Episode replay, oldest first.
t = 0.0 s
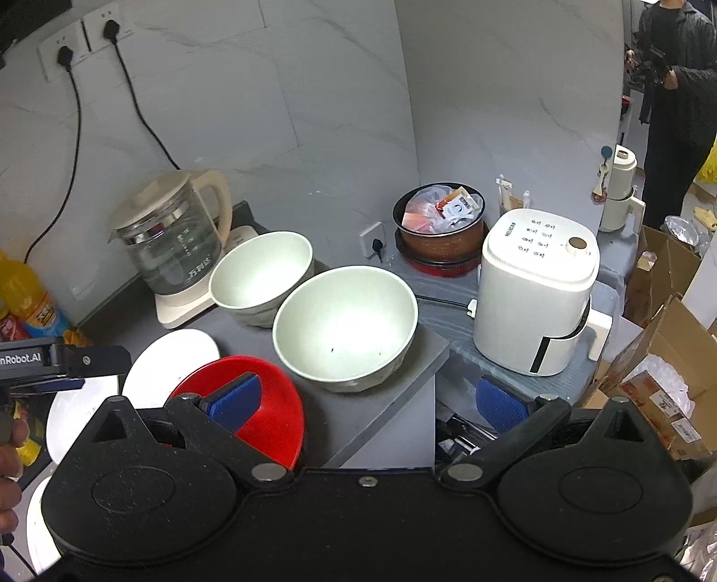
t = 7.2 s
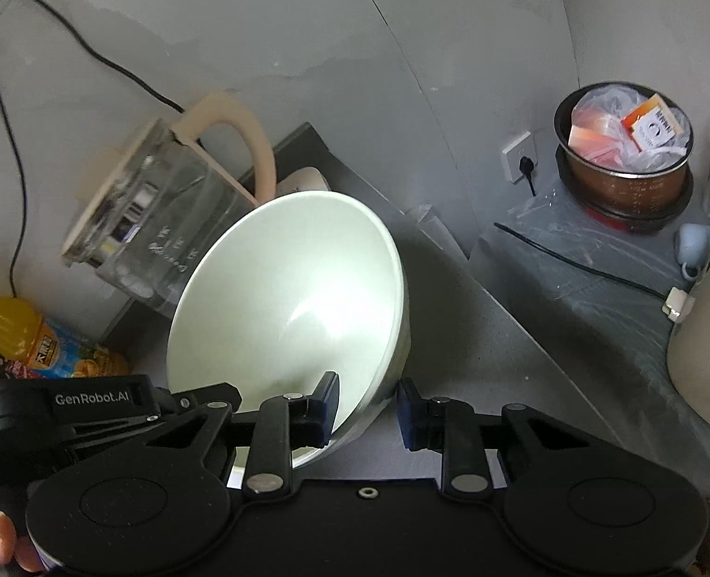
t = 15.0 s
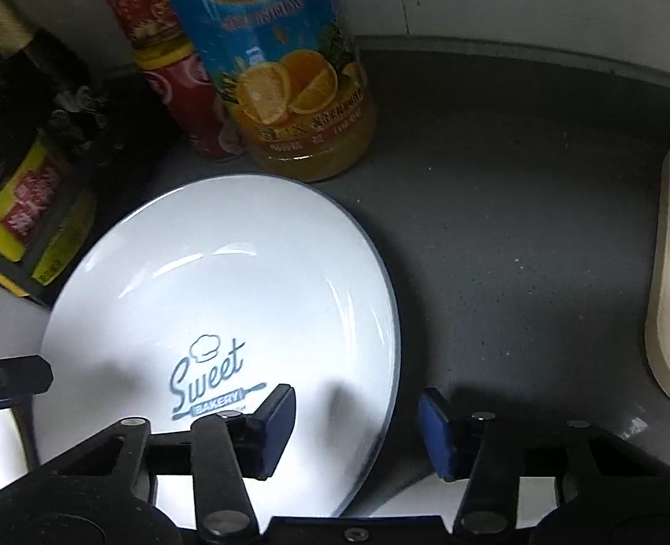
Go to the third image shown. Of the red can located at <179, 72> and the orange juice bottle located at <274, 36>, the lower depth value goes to the orange juice bottle.
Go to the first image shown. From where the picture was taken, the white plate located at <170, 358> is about 0.396 m away.
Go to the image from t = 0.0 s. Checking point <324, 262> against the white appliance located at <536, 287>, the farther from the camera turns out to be point <324, 262>.
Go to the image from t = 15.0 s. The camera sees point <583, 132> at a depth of 0.222 m.
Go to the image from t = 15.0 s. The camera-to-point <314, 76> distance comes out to 0.190 m.
